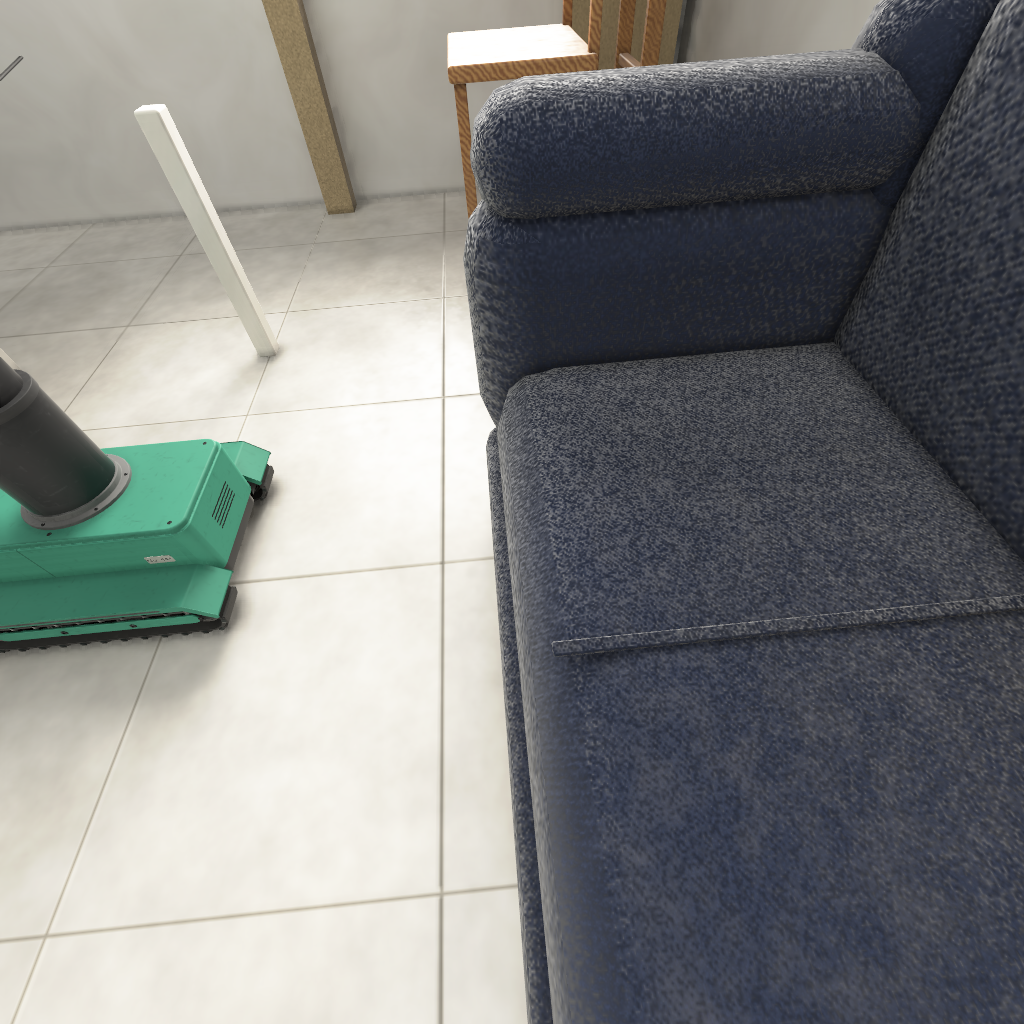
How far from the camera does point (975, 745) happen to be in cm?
48.4

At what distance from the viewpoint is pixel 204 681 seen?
97.8cm

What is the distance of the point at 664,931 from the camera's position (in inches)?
16.27

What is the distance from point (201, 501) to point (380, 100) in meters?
2.24

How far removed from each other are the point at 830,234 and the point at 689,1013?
0.99 m

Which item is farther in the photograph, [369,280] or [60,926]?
[369,280]

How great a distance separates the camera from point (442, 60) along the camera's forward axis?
7.066ft

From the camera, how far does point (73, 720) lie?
942 mm

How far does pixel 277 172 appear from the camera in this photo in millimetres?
2421

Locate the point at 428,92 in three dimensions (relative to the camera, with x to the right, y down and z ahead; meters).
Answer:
(-0.379, -1.905, 2.233)

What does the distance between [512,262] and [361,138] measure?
7.232ft

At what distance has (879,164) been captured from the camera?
0.72m

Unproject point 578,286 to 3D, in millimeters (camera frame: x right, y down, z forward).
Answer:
(108, -367, 800)

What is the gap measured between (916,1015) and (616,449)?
0.63m

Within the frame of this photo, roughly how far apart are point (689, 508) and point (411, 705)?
622 mm

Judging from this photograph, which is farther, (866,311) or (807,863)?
(866,311)

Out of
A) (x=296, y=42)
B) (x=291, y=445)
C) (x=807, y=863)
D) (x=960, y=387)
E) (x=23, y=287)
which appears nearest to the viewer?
(x=807, y=863)

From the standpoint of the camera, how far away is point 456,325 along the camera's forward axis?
174.9cm

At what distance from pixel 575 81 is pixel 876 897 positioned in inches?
38.69

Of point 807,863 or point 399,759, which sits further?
point 399,759

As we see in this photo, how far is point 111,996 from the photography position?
69.7 centimetres

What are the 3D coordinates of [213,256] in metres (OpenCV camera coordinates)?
(-0.861, -0.737, 1.419)

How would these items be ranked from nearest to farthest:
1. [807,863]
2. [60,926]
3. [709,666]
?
[807,863] < [709,666] < [60,926]
